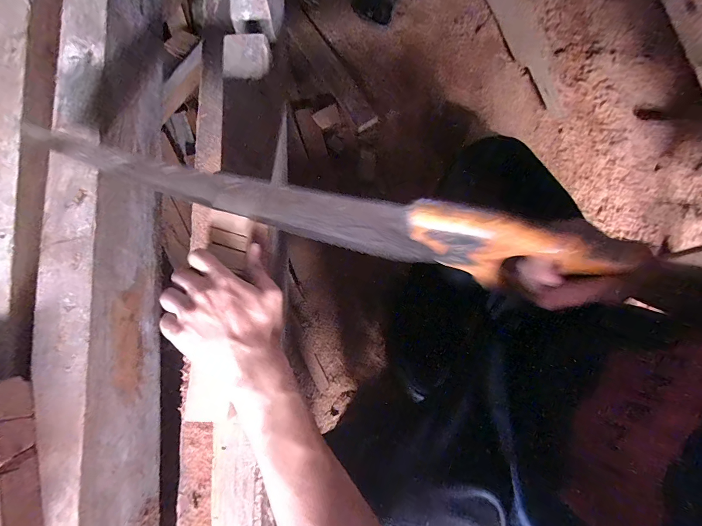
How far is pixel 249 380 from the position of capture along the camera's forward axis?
10.62 inches

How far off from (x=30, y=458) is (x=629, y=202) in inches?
43.81

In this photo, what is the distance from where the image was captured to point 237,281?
0.968 feet

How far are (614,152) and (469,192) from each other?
558mm

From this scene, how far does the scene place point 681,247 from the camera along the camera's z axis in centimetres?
78.1

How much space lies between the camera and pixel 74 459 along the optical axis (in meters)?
0.300

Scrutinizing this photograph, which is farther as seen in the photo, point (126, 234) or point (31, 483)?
point (126, 234)

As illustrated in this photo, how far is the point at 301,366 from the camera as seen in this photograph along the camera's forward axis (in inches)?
26.09

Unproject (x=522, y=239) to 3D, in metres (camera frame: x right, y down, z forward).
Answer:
(0.121, -0.016, 0.240)

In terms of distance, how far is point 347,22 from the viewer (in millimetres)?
858

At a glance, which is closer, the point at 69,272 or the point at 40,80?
the point at 69,272

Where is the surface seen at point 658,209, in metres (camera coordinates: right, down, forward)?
(0.723, -0.125, 0.800)

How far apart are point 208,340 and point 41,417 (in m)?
0.185

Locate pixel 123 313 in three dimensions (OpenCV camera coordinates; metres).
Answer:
(-0.258, 0.058, 0.387)

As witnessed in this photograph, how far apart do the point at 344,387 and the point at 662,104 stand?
1.106m

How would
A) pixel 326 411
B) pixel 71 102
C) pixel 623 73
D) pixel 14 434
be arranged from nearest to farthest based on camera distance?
pixel 14 434
pixel 71 102
pixel 326 411
pixel 623 73

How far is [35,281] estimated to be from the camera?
1.101ft

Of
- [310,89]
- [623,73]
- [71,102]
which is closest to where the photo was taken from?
[71,102]

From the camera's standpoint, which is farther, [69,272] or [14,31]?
[14,31]

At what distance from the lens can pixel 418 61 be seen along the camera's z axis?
2.861 feet

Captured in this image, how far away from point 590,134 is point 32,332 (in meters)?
1.102

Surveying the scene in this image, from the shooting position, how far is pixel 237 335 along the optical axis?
27.9 cm

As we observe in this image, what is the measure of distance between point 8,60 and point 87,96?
4.07 inches
